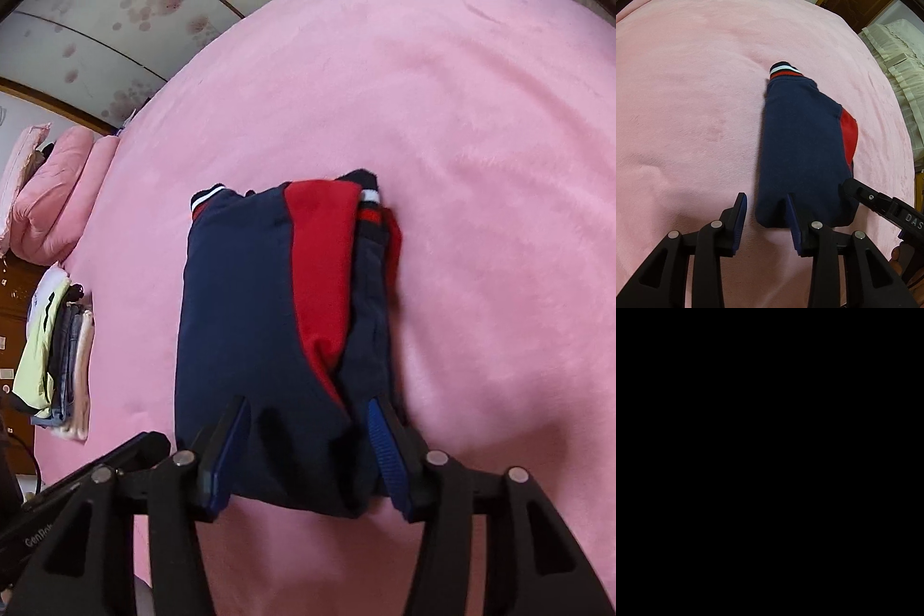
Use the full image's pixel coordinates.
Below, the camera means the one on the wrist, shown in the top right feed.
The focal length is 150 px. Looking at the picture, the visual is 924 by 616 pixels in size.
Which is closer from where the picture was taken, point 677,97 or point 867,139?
point 677,97

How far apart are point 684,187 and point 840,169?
0.616ft

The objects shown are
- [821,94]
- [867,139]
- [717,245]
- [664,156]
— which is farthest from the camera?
[867,139]

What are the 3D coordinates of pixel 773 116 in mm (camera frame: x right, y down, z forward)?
(4, -45, 172)

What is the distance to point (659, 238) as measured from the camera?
11.0 cm

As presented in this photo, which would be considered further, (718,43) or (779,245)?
(718,43)

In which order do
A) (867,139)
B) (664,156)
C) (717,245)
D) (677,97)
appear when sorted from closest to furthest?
(717,245) → (664,156) → (677,97) → (867,139)

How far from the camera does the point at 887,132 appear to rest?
0.946ft

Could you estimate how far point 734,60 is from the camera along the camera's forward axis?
20.5cm

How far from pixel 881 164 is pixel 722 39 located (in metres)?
0.42

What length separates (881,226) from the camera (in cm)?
21.3

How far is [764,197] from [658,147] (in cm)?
13.9

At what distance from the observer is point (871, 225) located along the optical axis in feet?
0.67

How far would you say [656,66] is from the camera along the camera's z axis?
0.16 metres

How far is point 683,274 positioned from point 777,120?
167 millimetres

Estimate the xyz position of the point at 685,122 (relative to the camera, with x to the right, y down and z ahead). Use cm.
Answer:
(-10.3, -4.0, 15.6)

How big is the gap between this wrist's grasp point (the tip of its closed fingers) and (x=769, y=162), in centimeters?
4.1

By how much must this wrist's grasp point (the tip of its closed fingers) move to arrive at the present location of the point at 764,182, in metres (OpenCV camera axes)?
(-0.001, -0.012, 0.020)

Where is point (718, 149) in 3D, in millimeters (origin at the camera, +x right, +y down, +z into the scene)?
(-58, -5, 161)

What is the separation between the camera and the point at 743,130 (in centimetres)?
17.6

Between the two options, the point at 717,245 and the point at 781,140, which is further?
the point at 781,140

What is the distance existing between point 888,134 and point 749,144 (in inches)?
13.97

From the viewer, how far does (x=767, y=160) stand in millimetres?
156

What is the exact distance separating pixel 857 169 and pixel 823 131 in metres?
0.11

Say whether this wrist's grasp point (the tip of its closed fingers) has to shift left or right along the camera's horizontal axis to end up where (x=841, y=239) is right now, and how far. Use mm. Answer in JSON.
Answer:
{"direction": "right", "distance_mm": 46}

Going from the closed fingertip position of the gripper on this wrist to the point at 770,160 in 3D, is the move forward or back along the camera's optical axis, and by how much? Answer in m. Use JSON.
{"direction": "forward", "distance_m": 0.027}

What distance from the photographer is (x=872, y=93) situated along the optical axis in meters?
0.32
